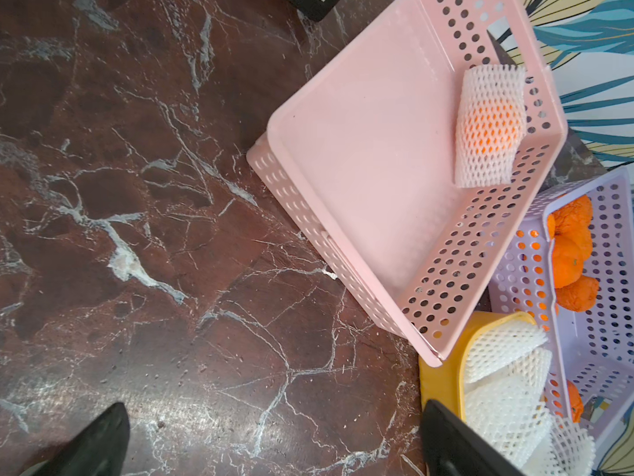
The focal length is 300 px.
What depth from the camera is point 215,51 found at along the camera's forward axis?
258 mm

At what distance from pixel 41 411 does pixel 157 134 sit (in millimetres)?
214

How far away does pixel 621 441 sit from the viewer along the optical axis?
67.0 centimetres

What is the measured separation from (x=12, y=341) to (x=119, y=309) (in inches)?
2.70

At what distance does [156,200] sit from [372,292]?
191 millimetres

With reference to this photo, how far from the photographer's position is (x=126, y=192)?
21.7cm

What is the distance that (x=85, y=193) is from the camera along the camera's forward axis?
0.202m

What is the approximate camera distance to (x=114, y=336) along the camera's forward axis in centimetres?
21.1

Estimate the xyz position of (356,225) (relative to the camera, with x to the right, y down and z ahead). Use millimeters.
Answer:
(41, -13, 342)

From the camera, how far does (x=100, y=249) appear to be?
0.677 ft

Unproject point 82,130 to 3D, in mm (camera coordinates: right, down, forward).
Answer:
(-177, -76, 201)

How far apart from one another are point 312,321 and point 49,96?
28.6 centimetres

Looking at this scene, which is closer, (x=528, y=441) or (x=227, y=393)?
(x=227, y=393)

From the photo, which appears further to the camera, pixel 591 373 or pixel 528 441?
pixel 591 373

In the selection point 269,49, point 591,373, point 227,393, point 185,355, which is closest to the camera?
point 185,355

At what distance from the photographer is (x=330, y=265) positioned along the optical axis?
316 mm

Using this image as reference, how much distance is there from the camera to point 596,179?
470 mm

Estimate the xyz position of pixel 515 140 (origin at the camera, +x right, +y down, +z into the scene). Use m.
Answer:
(0.230, -0.108, 0.391)

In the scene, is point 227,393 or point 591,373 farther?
point 591,373

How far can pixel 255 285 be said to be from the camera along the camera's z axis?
0.277 metres

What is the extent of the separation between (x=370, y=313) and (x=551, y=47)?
1.650 ft

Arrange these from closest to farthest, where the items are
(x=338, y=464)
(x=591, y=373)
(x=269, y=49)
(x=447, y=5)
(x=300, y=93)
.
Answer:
(x=300, y=93), (x=269, y=49), (x=338, y=464), (x=447, y=5), (x=591, y=373)

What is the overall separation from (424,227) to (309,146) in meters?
0.186
